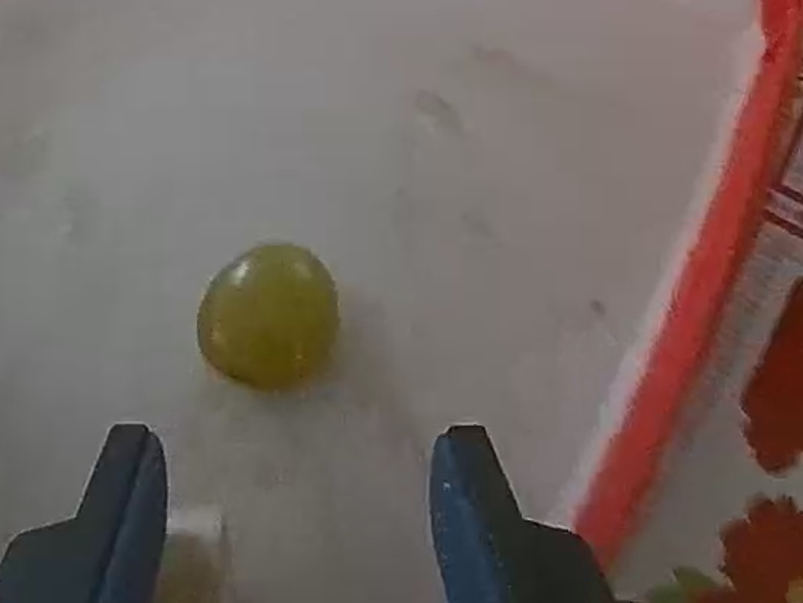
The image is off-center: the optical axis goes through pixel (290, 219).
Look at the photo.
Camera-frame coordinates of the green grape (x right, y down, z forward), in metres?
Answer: -0.003, 0.016, 0.152
